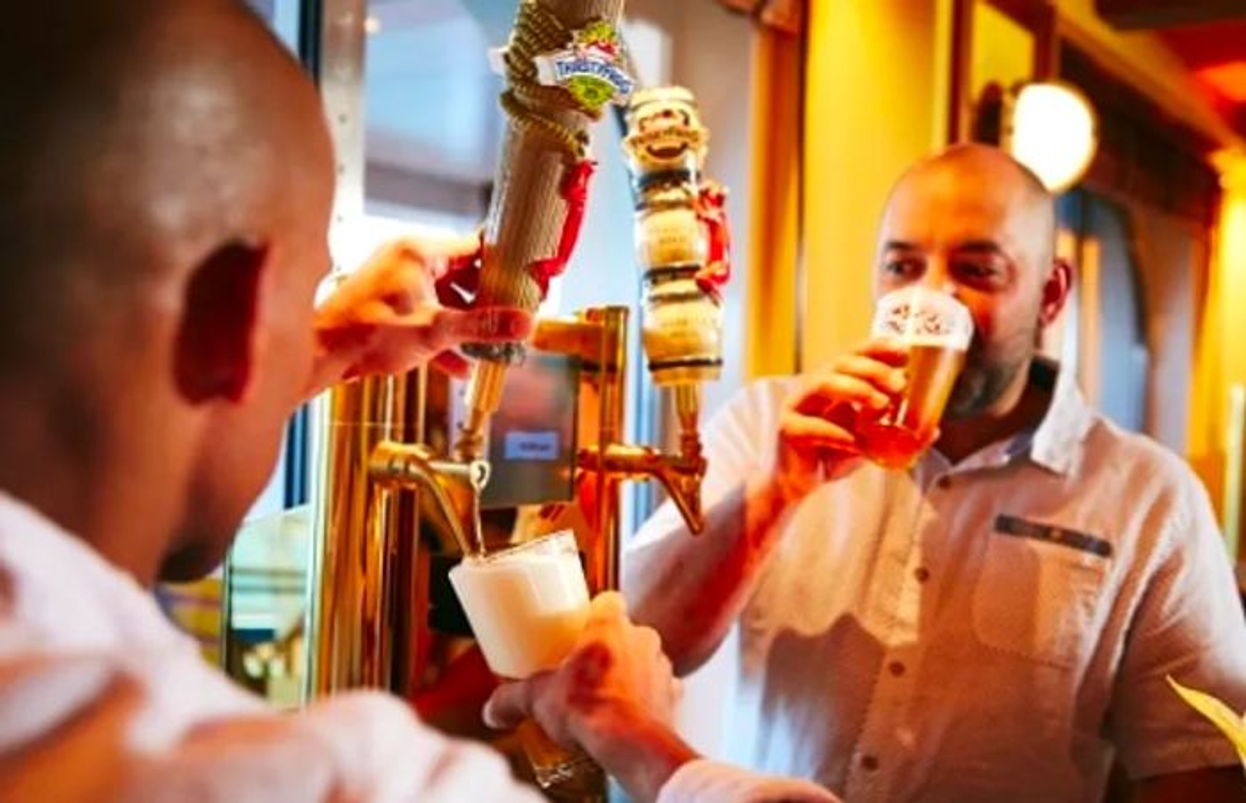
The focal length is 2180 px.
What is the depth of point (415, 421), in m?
1.321
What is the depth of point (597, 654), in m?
1.279
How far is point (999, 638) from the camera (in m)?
1.815
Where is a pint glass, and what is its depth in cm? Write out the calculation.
Pixel: (531, 632)
Edges: (513, 547), (563, 791)
Apparent span = √((563 - 513)² + (791 - 547)²) = 249 px
True span ≈ 14.5 cm
Depth = focal length · true span / apparent span = 2180 · 14.5 / 249 = 126.9 cm
